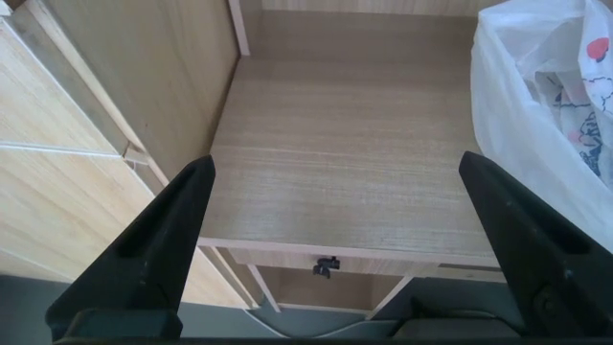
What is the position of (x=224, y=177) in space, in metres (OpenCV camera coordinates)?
(-0.098, -0.003, 0.399)

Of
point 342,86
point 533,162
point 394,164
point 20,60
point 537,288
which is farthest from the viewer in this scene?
point 342,86

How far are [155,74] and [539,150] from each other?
38.0 cm

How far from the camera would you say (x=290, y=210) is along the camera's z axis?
37.3 cm

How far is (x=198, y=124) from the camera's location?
0.41 metres

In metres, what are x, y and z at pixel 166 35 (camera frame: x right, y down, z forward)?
(-0.137, -0.144, 0.317)

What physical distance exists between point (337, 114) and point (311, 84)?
0.234 ft

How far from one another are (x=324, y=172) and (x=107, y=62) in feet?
0.81

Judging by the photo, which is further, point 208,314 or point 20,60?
point 208,314

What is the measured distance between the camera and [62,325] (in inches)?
2.61

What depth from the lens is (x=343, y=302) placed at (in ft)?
2.87

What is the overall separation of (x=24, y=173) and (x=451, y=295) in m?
1.07

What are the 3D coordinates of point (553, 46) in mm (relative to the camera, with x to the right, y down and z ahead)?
(347, -187, 439)

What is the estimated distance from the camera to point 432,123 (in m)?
0.44

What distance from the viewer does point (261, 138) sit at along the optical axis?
0.43 metres

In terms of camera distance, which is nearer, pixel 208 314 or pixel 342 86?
pixel 342 86

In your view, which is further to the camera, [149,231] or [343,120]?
[343,120]

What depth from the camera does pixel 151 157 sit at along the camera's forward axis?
315 millimetres

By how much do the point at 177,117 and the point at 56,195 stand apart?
17.4 centimetres

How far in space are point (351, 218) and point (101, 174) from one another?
26.6 centimetres

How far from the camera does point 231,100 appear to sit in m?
0.47

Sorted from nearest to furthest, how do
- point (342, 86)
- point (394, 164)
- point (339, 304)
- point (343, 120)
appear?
point (394, 164), point (343, 120), point (342, 86), point (339, 304)

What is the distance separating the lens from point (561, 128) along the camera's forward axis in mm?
433
